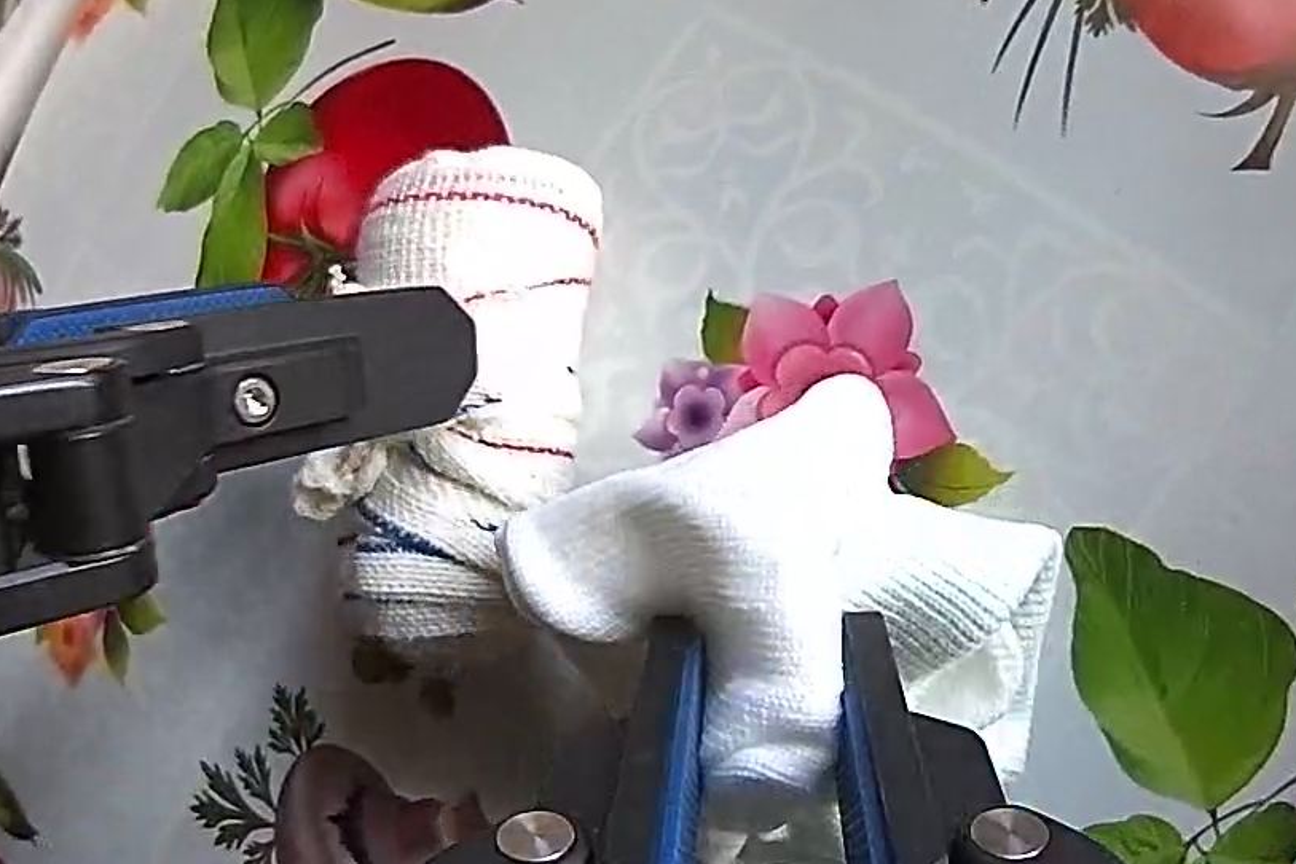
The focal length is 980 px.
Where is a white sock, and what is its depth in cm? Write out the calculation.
Position in the image: (726, 534)
Edge pixels: (679, 456), (823, 788)
Size in pixels = sqrt((823 - 679)^2 + (788 - 456)^2) = 362 px
Actual size ≈ 4.3 cm
Depth = focal length * actual size / size in pixels = 980 * 4.3 / 362 = 11.6 cm
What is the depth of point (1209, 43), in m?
0.16
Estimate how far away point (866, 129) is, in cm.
17.2
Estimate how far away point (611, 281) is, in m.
0.18
